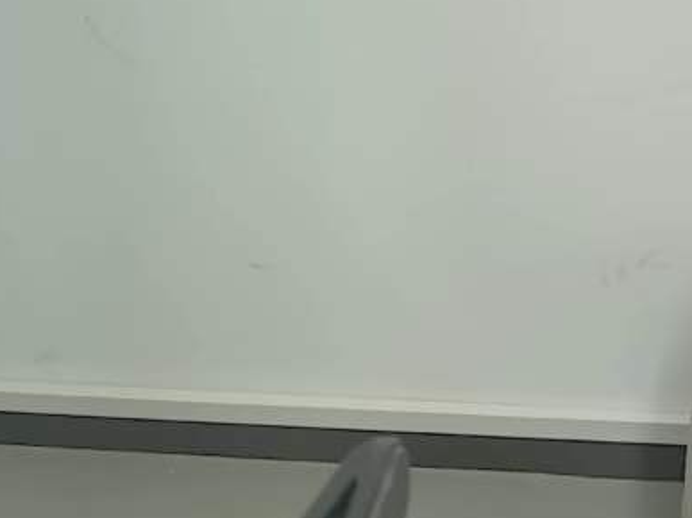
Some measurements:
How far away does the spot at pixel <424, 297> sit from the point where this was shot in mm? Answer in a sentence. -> As far as I can tell, the spot at pixel <424, 297> is 708 mm from the camera.
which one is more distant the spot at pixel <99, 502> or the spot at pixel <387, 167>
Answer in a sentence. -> Measured from the camera, the farther of the spot at pixel <99, 502> and the spot at pixel <387, 167> is the spot at pixel <99, 502>.
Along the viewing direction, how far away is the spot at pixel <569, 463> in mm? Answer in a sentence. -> The depth at the spot at pixel <569, 463> is 737 mm.
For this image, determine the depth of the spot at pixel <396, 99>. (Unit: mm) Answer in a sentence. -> Seen from the camera, the spot at pixel <396, 99> lies at a depth of 640 mm.
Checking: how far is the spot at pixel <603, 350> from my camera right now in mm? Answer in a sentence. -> The depth at the spot at pixel <603, 350> is 682 mm.
